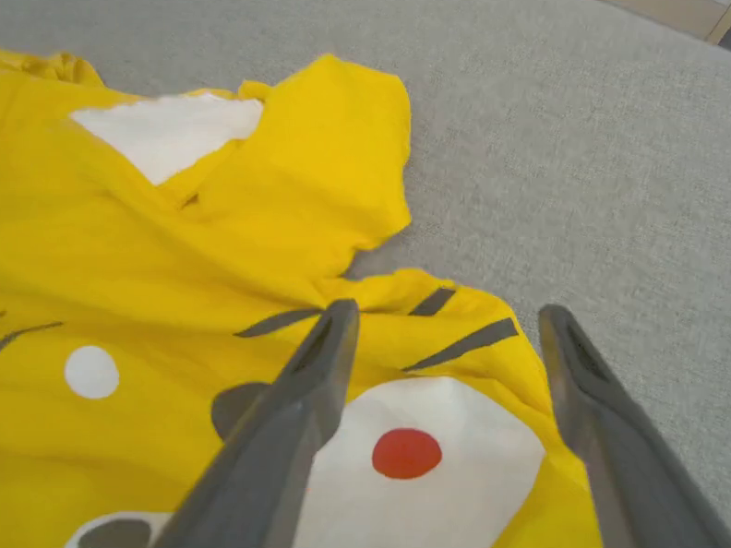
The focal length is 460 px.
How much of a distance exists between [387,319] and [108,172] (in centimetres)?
10.7

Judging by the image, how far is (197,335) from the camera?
0.16m

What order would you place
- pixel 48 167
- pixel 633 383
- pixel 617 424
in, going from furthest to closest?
pixel 48 167, pixel 633 383, pixel 617 424

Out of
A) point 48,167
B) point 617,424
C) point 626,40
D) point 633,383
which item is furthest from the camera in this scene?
point 626,40

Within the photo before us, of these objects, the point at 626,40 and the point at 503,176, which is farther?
the point at 626,40

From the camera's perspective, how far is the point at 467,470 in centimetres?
14.8

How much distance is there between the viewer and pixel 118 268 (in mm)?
168

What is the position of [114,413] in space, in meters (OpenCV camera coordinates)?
(-0.082, 0.046, 0.162)

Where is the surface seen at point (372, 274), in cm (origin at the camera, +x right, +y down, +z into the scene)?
(0.3, 0.0, 17.5)

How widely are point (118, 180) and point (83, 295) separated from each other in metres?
0.04

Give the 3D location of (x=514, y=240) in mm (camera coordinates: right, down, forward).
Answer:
(59, -13, 175)

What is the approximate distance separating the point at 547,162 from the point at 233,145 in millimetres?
125

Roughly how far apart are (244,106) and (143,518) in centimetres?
14.0

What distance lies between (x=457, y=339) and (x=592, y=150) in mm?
106

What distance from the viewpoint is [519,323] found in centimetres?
16.4

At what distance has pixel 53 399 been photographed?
16.4 cm

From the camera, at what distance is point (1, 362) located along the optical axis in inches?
6.62

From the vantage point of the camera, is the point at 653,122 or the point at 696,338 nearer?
the point at 696,338

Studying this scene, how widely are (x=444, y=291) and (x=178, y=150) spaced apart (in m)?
0.10

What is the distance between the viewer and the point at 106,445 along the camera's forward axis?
158mm

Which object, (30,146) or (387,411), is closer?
(387,411)

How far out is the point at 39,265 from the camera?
16.9 cm

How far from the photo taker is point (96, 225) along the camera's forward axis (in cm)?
16.9
